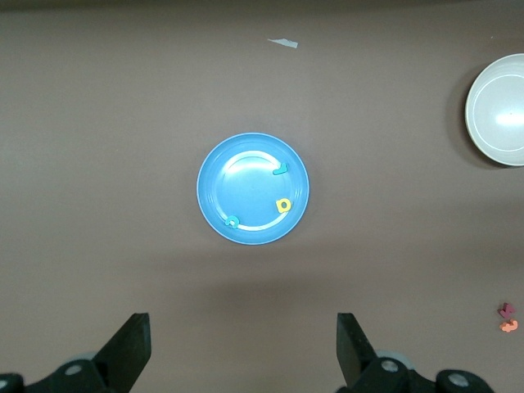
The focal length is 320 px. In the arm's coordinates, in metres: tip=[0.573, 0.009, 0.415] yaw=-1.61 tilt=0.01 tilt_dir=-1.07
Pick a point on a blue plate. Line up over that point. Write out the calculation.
Blue plate: pixel (254, 183)
Spot straight below the gripper: (257, 215)
Error right in the image ≈ -0.005 m
Error up in the image ≈ 0.057 m
Image right, in the arm's axes = (cos(yaw), sin(yaw)) = (cos(-1.61), sin(-1.61)) = (-0.039, -0.999)
Image up, in the arm's axes = (-sin(yaw), cos(yaw)) = (0.999, -0.039)
Move = error right * image right + error up * image up = -0.005 * (-0.039, -0.999) + 0.057 * (0.999, -0.039) = (0.057, 0.003) m
Target = tip + move = (0.573, 0.009) + (0.057, 0.003) = (0.630, 0.012) m
Length of the move = sqrt(0.057^2 + 0.003^2) = 0.057 m
Lined up to begin with (within 0.02 m)? 0.057 >= 0.02, so no
